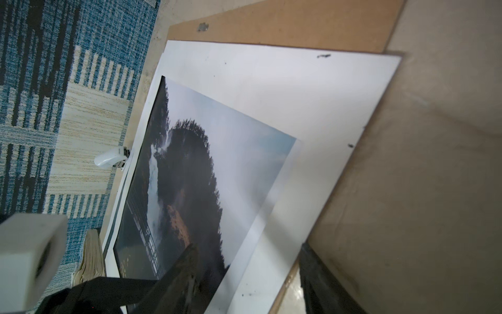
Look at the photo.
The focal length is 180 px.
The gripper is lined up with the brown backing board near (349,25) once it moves 5.9cm to the right and 10.4cm up.
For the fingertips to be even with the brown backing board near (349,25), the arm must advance 5.8cm.
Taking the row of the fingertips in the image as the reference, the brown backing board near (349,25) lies above it.
